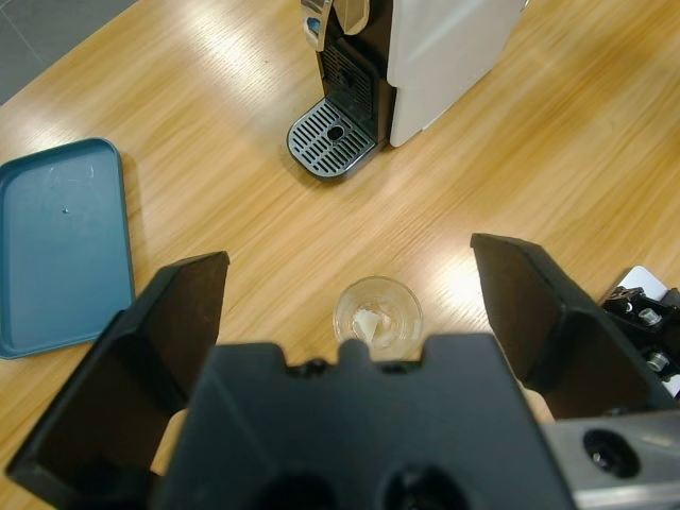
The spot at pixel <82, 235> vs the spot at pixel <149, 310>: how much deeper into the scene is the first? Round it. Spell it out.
Twenty-eight centimetres.
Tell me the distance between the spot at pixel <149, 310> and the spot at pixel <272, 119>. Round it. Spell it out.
Thirty-seven centimetres.
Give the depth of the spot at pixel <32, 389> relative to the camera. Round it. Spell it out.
Thirty-three centimetres.
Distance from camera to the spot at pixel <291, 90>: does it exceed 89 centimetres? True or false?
False.
